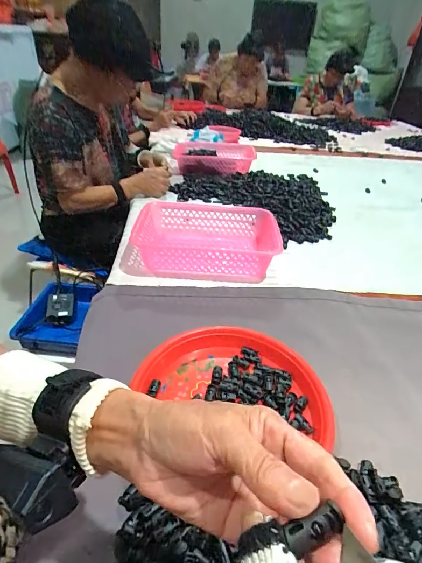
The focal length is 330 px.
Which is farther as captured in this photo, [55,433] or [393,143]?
[393,143]

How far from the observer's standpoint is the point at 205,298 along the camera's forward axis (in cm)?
63.5

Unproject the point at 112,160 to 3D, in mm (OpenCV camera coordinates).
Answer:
(-310, -379, 1038)

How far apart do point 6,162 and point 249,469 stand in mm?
2348

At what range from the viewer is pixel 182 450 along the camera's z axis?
0.567ft

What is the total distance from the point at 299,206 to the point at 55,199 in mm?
711

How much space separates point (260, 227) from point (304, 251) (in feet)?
0.407

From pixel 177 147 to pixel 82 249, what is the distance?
1.902 feet

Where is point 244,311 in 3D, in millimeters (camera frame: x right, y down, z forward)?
(63, 57, 626)

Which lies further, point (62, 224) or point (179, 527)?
point (62, 224)

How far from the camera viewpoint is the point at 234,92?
91.91 inches

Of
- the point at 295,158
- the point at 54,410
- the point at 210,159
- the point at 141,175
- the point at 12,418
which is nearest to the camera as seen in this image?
the point at 54,410

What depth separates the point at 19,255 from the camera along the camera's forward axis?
201.2cm

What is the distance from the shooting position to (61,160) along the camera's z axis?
87.3 centimetres

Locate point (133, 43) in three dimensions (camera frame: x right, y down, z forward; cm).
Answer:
(-19.5, -60.2, 83.5)

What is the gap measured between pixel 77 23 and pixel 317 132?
136.0 cm

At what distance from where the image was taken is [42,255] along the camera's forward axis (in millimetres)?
1117

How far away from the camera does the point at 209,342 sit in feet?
1.704

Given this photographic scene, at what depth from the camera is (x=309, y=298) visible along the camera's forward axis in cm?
64.8

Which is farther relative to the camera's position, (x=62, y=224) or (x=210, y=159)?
(x=210, y=159)

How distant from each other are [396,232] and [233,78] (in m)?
1.954

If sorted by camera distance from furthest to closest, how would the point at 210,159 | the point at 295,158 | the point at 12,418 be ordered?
1. the point at 295,158
2. the point at 210,159
3. the point at 12,418

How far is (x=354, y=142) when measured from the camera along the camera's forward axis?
1.910m
